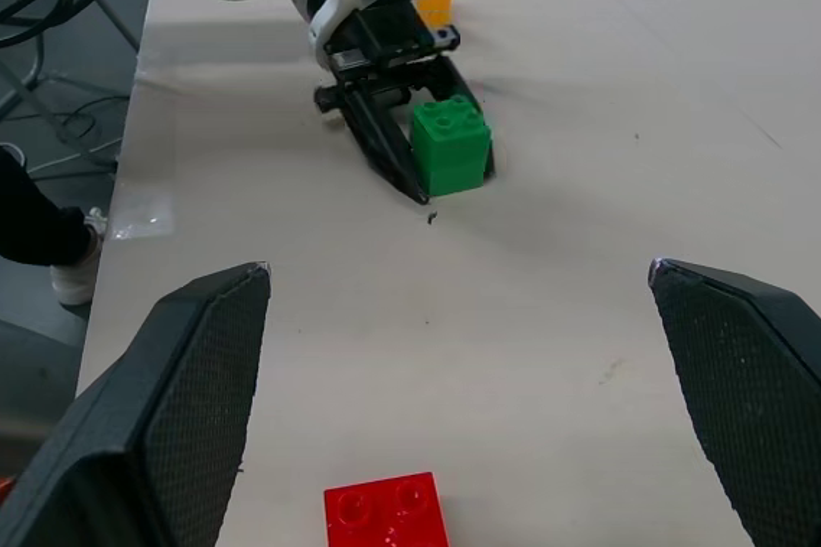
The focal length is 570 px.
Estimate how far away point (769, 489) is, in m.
0.070
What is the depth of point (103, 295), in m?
0.245
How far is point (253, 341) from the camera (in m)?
0.092
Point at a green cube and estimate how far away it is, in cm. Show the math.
Position in the image: (450, 145)
Edges: (442, 102), (463, 190)
Apparent size = sqrt((463 - 442)^2 + (190 - 102)^2) = 90 px
True size ≈ 4.8 cm
Distance from the camera = focal length * true size / apparent size = 570 * 4.8 / 90 = 30.4 cm
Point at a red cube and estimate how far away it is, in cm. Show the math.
Position in the image: (390, 524)
Edges: (326, 526), (443, 517)
Apparent size = sqrt((443 - 326)^2 + (526 - 517)^2) = 117 px
True size ≈ 3.2 cm
Distance from the camera = focal length * true size / apparent size = 570 * 3.2 / 117 = 15.6 cm
